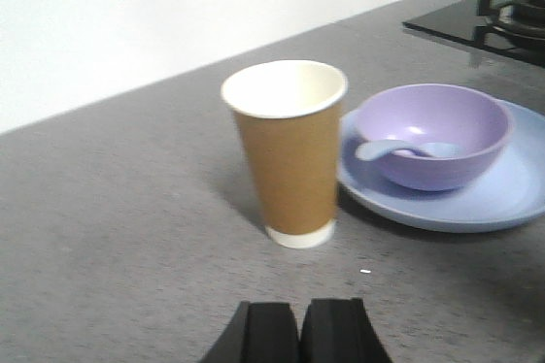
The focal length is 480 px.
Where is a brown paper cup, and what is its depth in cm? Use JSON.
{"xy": [284, 102], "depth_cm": 38.5}
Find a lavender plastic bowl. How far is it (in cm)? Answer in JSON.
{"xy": [424, 115], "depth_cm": 48.8}
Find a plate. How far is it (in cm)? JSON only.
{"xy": [538, 170], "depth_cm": 44.3}
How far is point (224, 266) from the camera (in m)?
0.39
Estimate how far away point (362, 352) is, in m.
0.09
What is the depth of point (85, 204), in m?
0.47
